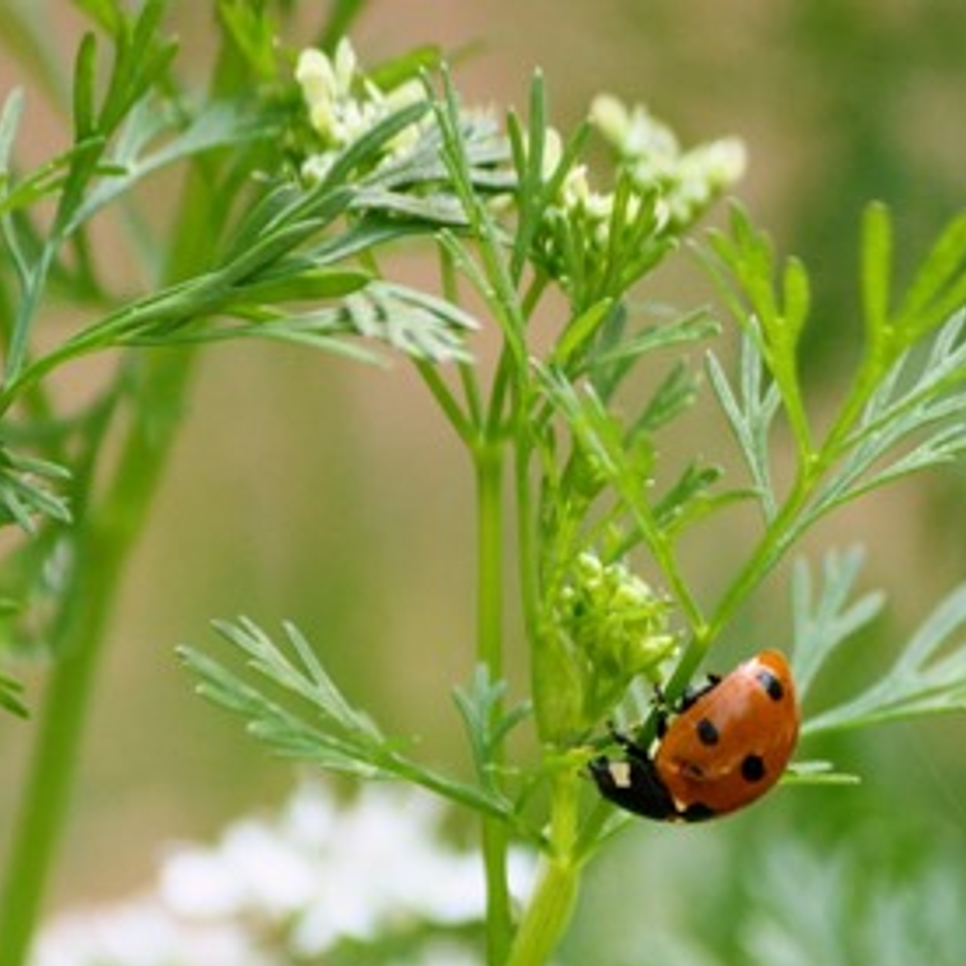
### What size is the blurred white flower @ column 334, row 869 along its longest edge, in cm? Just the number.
1.9

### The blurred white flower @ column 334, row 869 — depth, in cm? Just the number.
20.4

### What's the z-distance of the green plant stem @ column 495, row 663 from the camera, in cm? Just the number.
14.6

